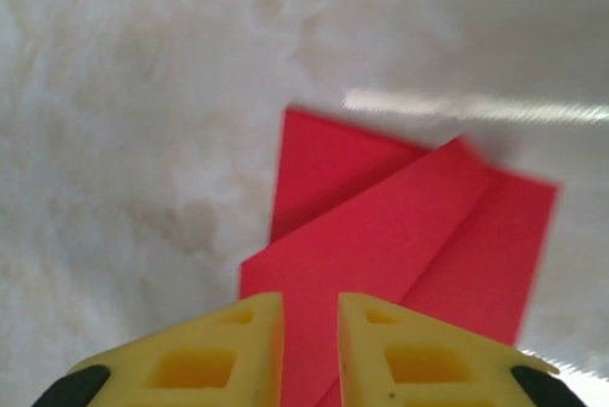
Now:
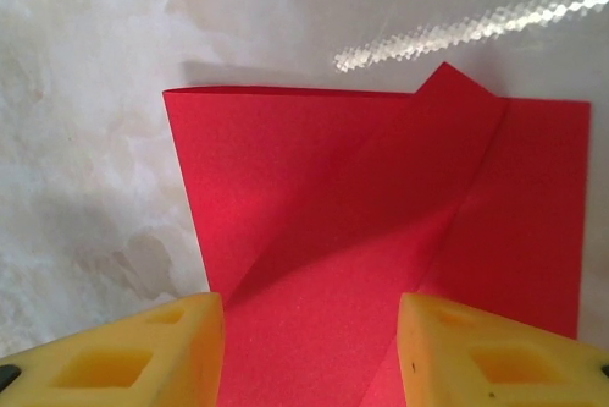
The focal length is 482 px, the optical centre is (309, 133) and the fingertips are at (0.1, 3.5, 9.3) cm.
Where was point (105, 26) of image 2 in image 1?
[233, 48]
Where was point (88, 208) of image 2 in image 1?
[156, 170]
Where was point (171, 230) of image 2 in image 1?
[229, 205]
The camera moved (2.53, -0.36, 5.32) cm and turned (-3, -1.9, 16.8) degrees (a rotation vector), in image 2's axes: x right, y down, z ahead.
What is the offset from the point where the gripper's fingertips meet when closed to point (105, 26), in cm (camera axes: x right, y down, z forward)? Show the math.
Same point in image 1: (233, 48)
Lens distortion: small
Corrected for the turn = (233, 48) rotated by (3, 1.9, -16.8) degrees = (223, 46)
Shift in x = 223 - 105 = 118 px
Pixels from centre = 223 - 309 = -86 px
Depth = (focal length * move right - pixels from centre * move ahead) / shift = (482 * 2.53 - (-86) * 5.32) / 118 = (1219.46 - (-457.52)) / 118 = 1676.98 / 118 = 14.2 cm
Right of the camera = (x - centre x) * depth / focal length = (105 - 309) * 14.2 / 482 = -6.0 cm
Down from the camera = (y - centre y) * depth / focal length = (26 - 133) * 14.2 / 482 = -3.2 cm
From the fingertips = (right, down, depth) - fingertips = (-6.0, -3.2, 14.2) - (0.1, 3.5, 9.3) = (-6.1, -6.7, 4.9) cm
Is that point where the fingertips would close? no
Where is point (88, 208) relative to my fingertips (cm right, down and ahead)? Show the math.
Same point in image 1: (156, 170)
Lens distortion: small
Corrected for the turn = (156, 170) rotated by (3, 1.9, -16.8) degrees = (187, 185)
Shift in x = 187 - 88 = 99 px
Pixels from centre = 187 - 309 = -122 px
Depth = (focal length * move right - pixels from centre * move ahead) / shift = (482 * 2.53 - (-122) * 5.32) / 99 = (1219.46 - (-649.04)) / 99 = 1868.5 / 99 = 18.9 cm
Right of the camera = (x - centre x) * depth / focal length = (88 - 309) * 18.9 / 482 = -8.7 cm
Down from the camera = (y - centre y) * depth / focal length = (208 - 133) * 18.9 / 482 = 2.9 cm
From the fingertips = (right, down, depth) - fingertips = (-8.7, 2.9, 18.9) - (0.1, 3.5, 9.3) = (-8.8, -0.6, 9.6) cm
Is that point where the fingertips would close? no
